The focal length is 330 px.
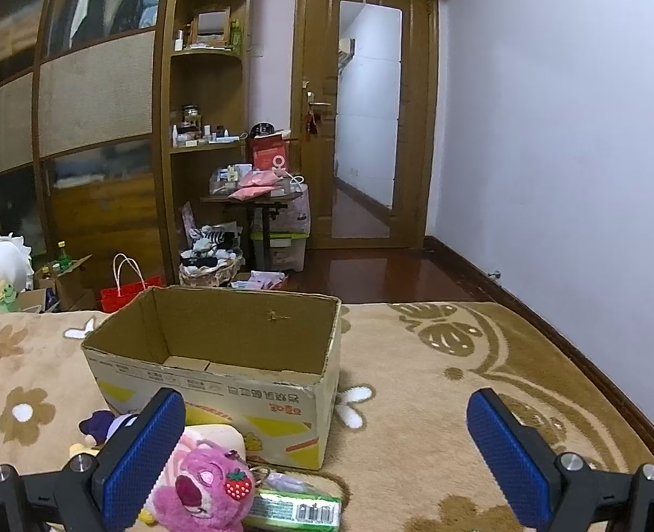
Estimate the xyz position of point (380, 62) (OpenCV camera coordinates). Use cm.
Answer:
(33.2, -128.8, 180.5)

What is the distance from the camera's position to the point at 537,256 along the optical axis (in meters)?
1.24

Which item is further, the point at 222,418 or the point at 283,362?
the point at 283,362

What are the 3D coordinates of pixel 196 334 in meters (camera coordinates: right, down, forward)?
(-0.166, 0.084, 0.395)

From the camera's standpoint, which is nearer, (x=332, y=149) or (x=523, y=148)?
(x=523, y=148)

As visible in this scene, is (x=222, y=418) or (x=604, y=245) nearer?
(x=222, y=418)

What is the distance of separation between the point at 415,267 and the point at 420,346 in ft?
5.32

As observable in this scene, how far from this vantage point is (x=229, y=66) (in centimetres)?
134.2

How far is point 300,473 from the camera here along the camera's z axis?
0.26 meters

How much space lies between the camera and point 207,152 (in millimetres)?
1458

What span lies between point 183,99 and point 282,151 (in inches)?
23.73

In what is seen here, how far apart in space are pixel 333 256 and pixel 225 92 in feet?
3.83

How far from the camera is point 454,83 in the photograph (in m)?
1.75

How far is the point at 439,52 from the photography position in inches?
70.00

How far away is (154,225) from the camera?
54.08 inches

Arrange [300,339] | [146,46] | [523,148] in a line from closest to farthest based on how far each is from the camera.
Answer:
1. [300,339]
2. [146,46]
3. [523,148]

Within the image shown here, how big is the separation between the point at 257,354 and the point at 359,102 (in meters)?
1.90

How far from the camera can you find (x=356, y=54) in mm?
1775

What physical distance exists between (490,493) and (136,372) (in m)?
0.34

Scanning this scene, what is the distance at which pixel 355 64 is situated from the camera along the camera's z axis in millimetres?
1800

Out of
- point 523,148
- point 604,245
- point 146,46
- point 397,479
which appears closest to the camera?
point 397,479

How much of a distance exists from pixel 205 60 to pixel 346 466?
5.184ft

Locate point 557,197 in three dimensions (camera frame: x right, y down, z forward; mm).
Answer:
(920, -297, 1093)
